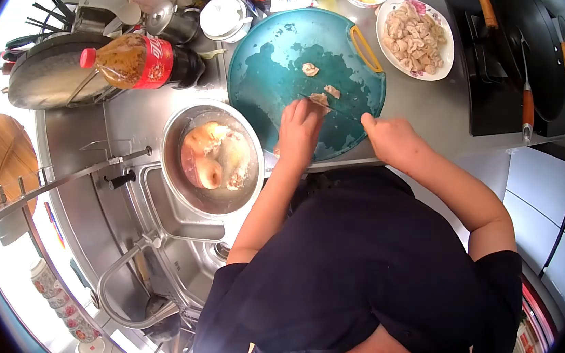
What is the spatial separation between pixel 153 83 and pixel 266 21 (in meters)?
0.289

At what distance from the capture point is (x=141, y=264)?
65.3 cm

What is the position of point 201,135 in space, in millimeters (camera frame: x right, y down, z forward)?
(-196, -96, 470)

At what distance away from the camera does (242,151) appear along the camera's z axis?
48.9 centimetres

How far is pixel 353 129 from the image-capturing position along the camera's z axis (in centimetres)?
43.8

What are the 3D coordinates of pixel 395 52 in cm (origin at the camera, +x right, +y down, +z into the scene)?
(24.4, -26.2, 34.5)

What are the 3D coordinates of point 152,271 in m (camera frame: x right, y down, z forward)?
(-0.578, 0.439, 0.741)

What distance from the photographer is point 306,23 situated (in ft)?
1.222

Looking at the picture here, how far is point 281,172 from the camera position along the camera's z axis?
39.7cm

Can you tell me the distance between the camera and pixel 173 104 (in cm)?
51.2

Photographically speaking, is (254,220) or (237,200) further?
(237,200)

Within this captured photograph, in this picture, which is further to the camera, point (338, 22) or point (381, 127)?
point (338, 22)

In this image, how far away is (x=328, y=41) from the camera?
1.240ft

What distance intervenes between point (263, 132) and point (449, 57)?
47.5 centimetres

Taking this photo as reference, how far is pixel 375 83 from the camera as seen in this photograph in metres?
0.392

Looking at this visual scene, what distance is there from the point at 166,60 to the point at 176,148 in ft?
0.838

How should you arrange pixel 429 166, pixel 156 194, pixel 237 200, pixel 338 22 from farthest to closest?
pixel 156 194 → pixel 237 200 → pixel 338 22 → pixel 429 166

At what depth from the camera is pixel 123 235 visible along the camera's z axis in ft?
2.073

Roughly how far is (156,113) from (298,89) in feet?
1.407

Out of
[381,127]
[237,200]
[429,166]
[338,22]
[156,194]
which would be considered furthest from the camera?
[156,194]

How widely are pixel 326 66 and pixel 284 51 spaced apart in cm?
9.9

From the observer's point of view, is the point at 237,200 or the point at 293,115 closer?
the point at 293,115

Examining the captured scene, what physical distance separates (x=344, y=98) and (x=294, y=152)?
0.550 feet
